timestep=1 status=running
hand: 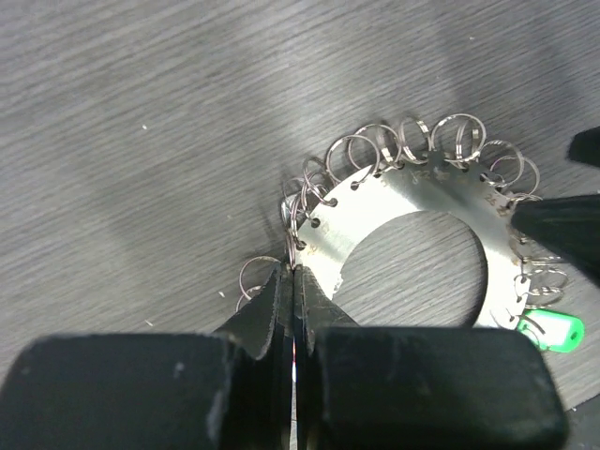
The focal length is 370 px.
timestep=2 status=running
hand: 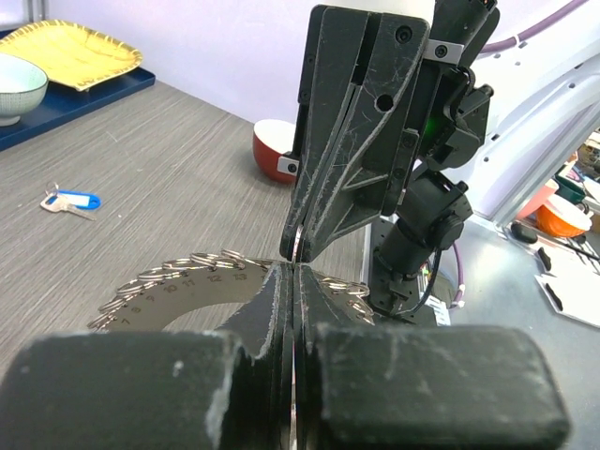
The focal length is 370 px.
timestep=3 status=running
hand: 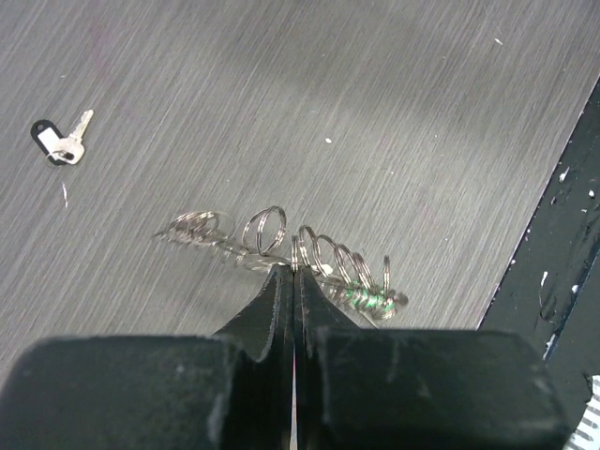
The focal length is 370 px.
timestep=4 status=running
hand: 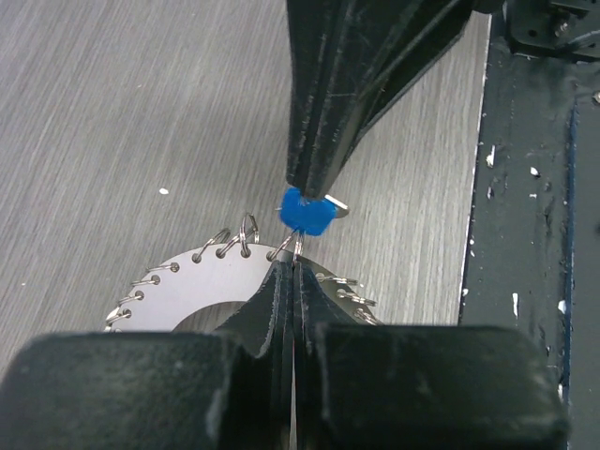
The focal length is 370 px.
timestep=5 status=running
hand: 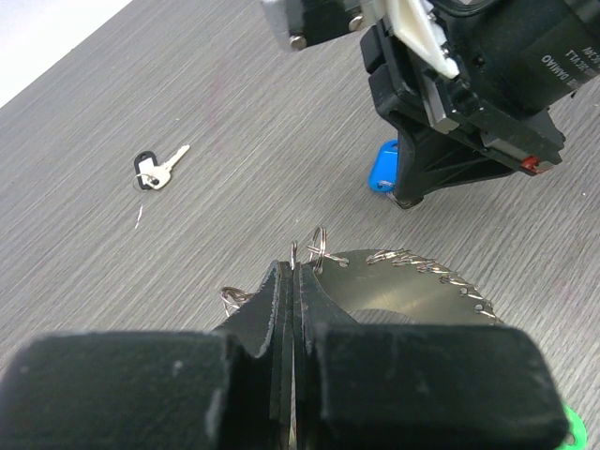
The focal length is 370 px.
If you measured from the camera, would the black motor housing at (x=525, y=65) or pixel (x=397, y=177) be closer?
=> black motor housing at (x=525, y=65)
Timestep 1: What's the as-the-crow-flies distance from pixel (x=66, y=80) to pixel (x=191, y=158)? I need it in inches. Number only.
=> 2.1
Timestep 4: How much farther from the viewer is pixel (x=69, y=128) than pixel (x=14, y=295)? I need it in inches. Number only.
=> 1.2
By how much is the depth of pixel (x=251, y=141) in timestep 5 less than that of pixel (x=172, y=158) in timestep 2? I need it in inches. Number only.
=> 7.5
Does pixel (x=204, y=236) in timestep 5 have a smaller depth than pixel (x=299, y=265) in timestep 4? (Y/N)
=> N.
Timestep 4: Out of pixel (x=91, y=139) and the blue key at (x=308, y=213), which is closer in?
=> blue key at (x=308, y=213)
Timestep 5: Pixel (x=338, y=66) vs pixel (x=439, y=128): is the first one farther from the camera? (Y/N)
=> Y.
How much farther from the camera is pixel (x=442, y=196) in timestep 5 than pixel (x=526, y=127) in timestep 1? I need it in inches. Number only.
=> 3.1
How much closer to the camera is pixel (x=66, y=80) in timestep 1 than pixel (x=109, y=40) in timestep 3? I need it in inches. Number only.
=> 8.1
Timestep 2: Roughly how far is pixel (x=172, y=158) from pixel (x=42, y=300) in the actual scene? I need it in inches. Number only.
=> 10.7
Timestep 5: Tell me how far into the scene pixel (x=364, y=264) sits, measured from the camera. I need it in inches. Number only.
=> 6.2
